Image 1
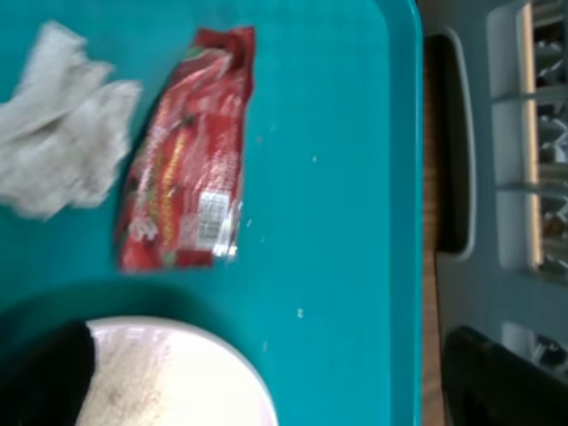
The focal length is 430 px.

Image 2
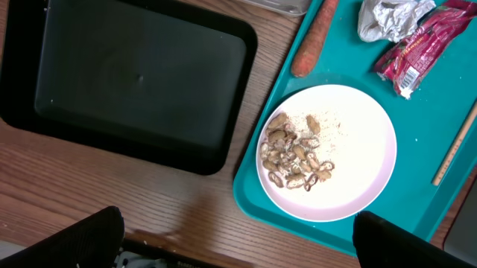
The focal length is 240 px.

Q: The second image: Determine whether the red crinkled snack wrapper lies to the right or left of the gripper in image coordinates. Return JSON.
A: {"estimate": "right"}
